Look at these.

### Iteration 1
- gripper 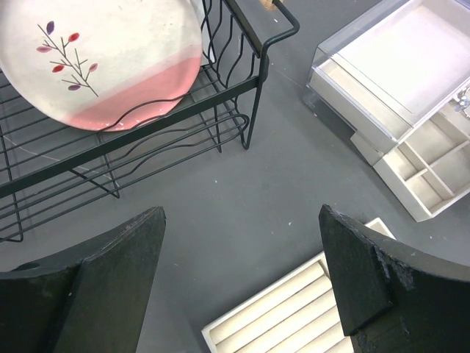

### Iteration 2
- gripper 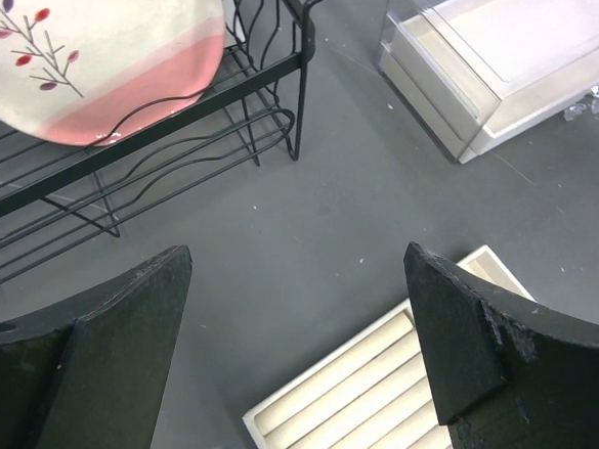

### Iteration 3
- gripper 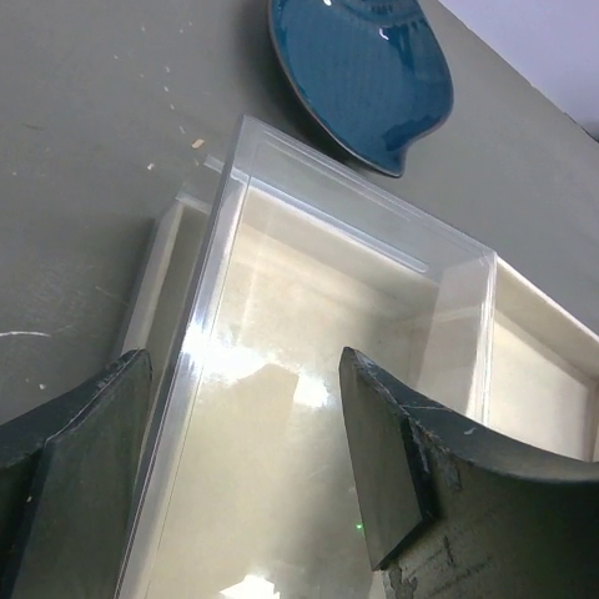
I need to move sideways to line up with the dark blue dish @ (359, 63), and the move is 8.4 centimetres to the right.
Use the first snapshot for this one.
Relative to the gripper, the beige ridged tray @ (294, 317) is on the right.
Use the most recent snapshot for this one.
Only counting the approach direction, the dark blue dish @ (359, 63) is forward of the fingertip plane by 28.3 centimetres.
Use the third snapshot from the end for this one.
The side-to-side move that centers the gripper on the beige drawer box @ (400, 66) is 20.4 centimetres to the right.
